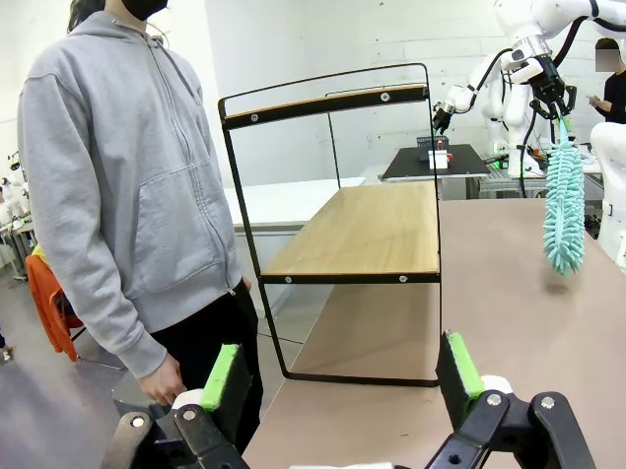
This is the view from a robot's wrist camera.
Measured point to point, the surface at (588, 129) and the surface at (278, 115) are 12.3 feet apart.
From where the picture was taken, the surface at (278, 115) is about 1.1 feet away.
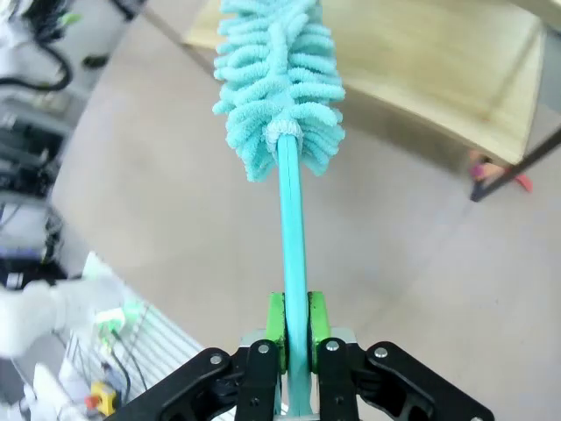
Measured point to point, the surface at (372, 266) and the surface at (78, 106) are 7.8 feet apart.
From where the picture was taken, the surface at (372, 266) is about 1.4 feet away.
